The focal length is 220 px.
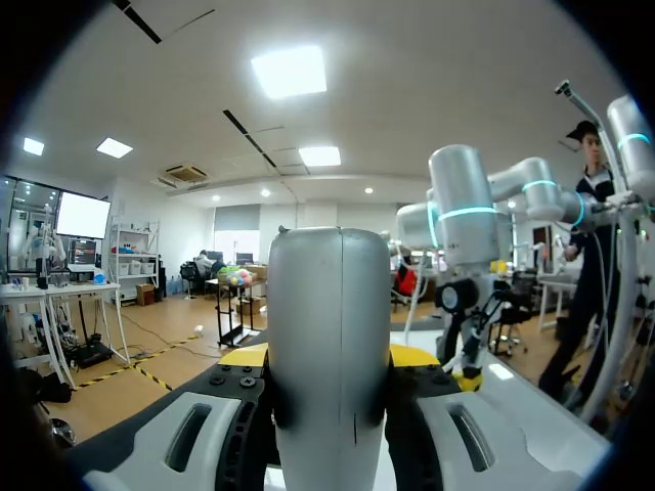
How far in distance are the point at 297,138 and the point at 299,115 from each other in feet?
1.781

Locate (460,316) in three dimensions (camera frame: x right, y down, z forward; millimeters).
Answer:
(192, 96, 277)

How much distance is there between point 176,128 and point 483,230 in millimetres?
3076

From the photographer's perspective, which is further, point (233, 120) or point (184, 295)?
point (184, 295)

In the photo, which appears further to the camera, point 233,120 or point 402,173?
point 402,173

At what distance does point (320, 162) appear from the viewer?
3.343m

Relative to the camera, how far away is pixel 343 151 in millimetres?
3071

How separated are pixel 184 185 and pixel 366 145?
3931 millimetres

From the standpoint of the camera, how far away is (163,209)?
380.6 cm

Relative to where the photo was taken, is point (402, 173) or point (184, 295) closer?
point (402, 173)

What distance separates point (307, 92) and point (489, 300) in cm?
226.0

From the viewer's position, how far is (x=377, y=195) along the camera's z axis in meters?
4.892

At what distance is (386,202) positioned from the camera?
5.113m

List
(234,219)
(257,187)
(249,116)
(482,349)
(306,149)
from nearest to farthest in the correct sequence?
(482,349) < (249,116) < (306,149) < (257,187) < (234,219)

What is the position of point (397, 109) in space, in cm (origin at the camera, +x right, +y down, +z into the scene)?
(71.6, -158.4, 194.1)

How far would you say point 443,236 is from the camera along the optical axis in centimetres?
30.7

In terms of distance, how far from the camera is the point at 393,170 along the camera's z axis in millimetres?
3629

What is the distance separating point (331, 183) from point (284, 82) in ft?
9.206

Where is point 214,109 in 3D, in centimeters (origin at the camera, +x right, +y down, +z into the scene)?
(-129.6, -157.0, 172.7)

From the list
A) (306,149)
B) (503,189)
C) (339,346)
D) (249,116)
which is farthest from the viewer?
(306,149)

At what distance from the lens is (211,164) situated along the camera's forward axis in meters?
3.094

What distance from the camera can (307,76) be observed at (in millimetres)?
1403

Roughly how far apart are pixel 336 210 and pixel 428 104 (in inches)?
135.75
